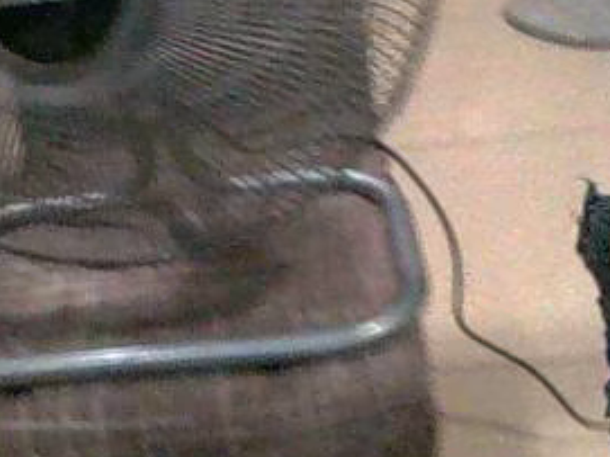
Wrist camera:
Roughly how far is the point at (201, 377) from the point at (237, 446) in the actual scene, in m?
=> Close to 0.051 m.
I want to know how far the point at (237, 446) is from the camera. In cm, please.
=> It's 61.9 cm away.
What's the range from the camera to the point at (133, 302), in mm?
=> Roughly 675 mm.
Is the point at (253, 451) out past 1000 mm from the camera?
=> no
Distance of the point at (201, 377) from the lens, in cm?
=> Depth: 62.1 cm.
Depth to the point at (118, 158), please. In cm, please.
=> It's 55.3 cm away.
